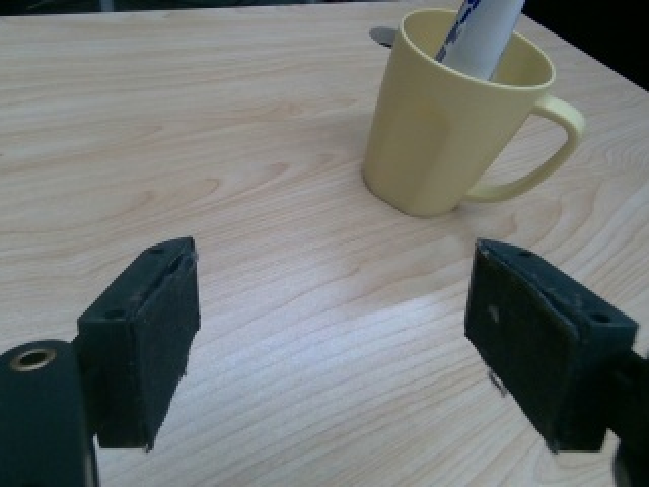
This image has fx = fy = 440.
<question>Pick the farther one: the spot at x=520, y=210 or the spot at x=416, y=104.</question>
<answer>The spot at x=520, y=210, by depth.</answer>
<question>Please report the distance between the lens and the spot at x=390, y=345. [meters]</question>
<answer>That's 0.230 m.</answer>
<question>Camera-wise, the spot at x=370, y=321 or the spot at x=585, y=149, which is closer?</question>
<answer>The closer one is the spot at x=370, y=321.</answer>
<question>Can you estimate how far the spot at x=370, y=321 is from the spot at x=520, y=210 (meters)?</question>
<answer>My estimate is 0.162 m.</answer>
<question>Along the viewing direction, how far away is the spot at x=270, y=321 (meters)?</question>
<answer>Roughly 0.222 m.</answer>
